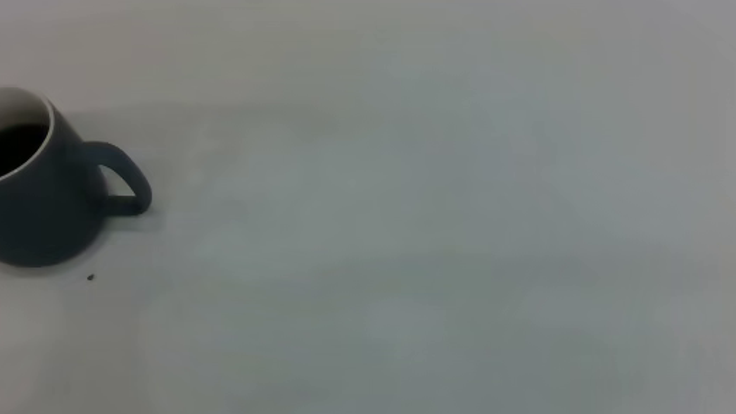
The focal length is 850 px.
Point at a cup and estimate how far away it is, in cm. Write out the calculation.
Position in the image: (21, 207)
Endpoints: (51, 103), (51, 265)
Size in pixels = 265 - 103 = 162 px
True size ≈ 10.0 cm
Distance = focal length × true size / size in pixels = 850 × 10.0 / 162 = 52.5 cm
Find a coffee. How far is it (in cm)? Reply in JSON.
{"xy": [0, 151], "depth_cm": 54.0}
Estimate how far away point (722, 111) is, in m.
0.587
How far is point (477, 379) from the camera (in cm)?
50.3
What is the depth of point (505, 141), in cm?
58.2
